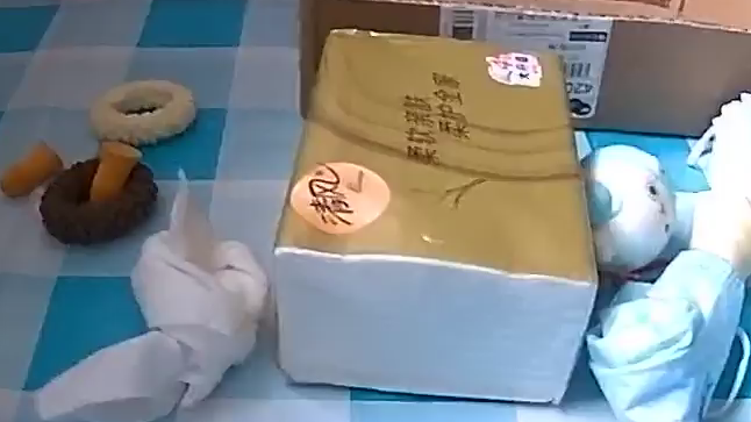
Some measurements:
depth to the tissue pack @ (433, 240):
24.6 cm.
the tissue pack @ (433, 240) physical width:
9.2 cm.
